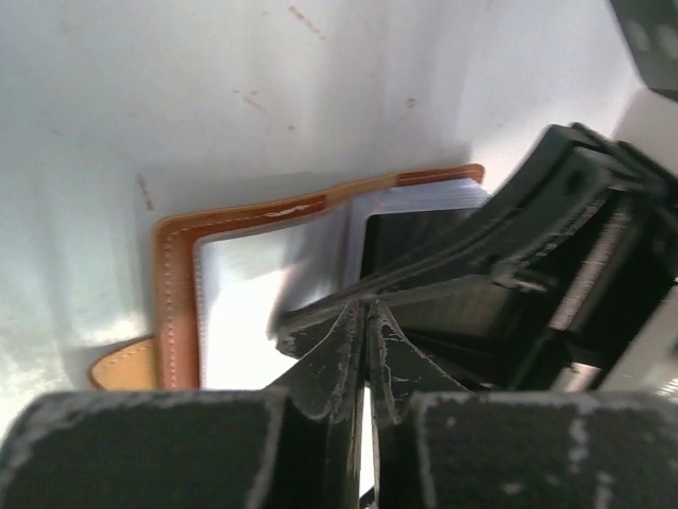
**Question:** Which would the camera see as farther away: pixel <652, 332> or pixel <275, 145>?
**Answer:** It would be pixel <275, 145>.

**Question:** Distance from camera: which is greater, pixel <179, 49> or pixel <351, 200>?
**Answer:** Pixel <351, 200> sits farther back.

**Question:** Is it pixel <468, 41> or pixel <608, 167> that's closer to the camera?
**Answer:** Should be pixel <608, 167>.

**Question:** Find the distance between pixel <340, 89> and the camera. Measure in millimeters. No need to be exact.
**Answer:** 151 mm, roughly.

